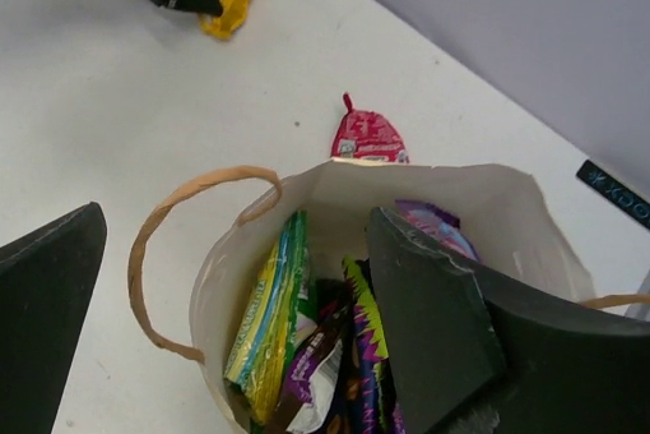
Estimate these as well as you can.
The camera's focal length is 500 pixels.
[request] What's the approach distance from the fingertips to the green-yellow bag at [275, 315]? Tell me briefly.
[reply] 4.3 centimeters more.
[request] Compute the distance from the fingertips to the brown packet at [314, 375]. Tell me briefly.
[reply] About 19.5 centimeters straight-line.
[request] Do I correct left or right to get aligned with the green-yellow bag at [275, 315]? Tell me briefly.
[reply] Right for the green-yellow bag at [275, 315].
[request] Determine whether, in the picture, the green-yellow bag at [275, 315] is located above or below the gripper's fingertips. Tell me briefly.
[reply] The green-yellow bag at [275, 315] appears below the gripper's fingertips in the picture.
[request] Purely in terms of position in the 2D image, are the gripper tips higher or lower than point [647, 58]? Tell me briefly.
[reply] The gripper tips are lower in the 2D image.
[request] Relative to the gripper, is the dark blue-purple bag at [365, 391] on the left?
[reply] No.
